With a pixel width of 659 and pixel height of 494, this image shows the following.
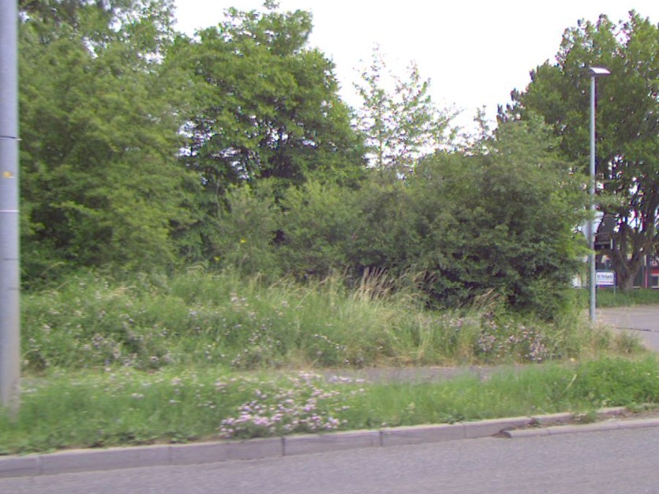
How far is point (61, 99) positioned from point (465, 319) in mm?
8220

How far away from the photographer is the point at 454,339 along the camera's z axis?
1426cm

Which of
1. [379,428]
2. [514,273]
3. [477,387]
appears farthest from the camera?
[514,273]

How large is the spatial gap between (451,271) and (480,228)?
1.01 meters

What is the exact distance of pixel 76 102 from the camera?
44.8 ft

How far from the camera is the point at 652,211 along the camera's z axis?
1611 inches

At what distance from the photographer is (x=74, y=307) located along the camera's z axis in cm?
1128

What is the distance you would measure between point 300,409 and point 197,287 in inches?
263

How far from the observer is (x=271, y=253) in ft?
49.6

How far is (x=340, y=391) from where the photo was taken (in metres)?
7.83

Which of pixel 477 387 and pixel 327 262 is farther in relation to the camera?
pixel 327 262

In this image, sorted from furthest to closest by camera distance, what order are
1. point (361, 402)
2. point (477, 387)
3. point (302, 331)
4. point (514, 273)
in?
1. point (514, 273)
2. point (302, 331)
3. point (477, 387)
4. point (361, 402)

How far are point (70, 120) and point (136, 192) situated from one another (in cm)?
195

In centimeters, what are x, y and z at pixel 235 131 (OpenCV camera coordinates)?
(-311, -365, 2601)

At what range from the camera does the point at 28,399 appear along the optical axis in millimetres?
3509

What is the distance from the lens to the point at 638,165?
37.8 metres

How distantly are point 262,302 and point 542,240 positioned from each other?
235 inches

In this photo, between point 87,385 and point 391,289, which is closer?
point 87,385

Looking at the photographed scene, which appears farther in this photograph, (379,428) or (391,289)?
(391,289)

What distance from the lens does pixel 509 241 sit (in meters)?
15.5

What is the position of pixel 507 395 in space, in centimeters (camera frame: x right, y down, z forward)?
(205, 165, 889)

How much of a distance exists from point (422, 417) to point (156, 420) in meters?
2.67

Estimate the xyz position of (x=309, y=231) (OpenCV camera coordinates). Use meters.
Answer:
(-0.42, -0.32, 16.89)
